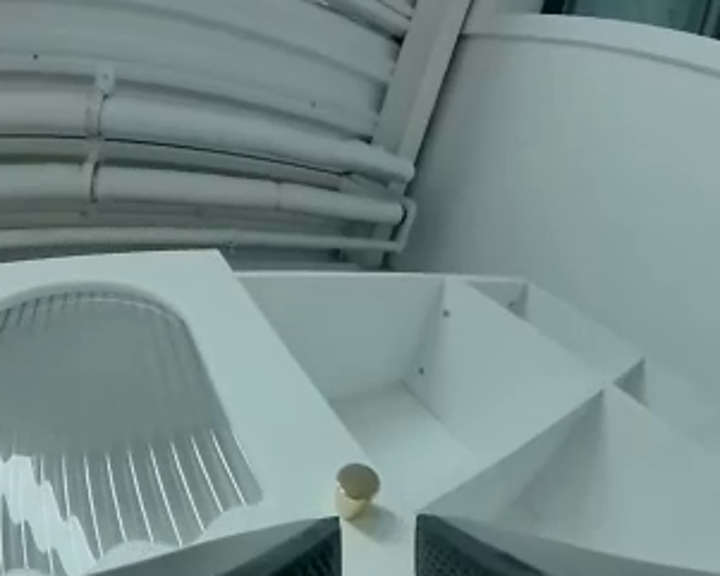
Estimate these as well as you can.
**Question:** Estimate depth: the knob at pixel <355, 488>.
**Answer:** 5.7 in

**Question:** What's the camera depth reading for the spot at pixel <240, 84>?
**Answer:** 46.8 in

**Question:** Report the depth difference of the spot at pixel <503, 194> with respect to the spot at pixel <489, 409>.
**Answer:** 24.2 in

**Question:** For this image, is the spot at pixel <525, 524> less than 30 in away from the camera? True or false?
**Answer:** true

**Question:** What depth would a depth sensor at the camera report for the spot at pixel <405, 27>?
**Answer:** 54.1 in

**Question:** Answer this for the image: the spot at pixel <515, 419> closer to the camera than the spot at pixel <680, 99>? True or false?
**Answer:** true

